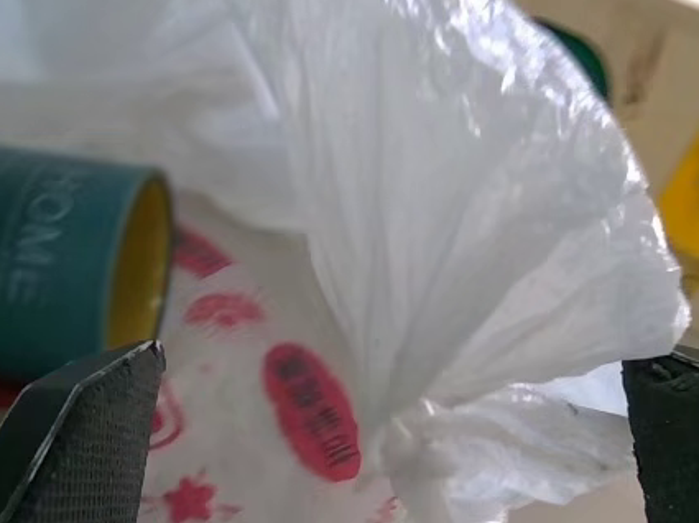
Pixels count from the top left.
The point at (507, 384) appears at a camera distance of 9.6 cm.
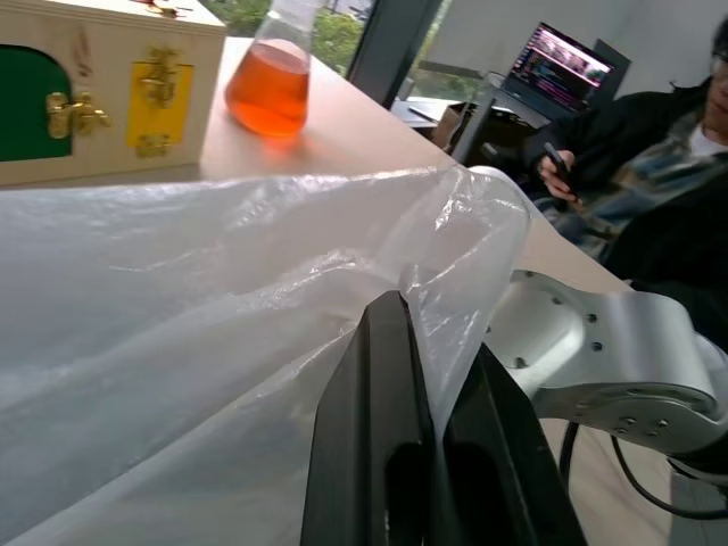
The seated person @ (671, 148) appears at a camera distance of 96.5 cm.
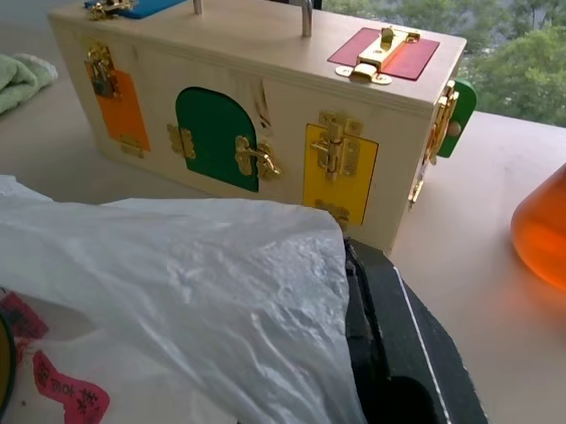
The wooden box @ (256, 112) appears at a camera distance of 24.5 cm.
